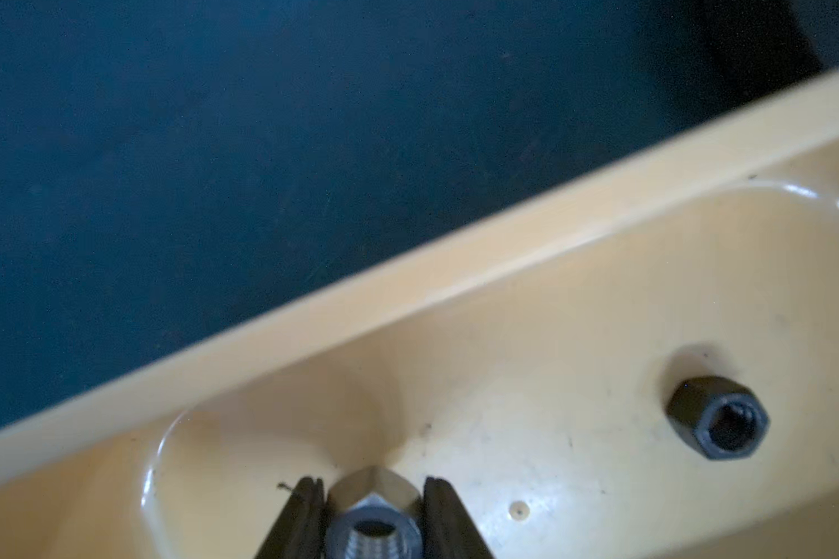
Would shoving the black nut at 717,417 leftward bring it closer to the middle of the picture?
yes
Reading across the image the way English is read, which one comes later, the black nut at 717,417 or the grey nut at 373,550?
the black nut
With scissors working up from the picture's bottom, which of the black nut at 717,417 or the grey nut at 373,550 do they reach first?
the grey nut
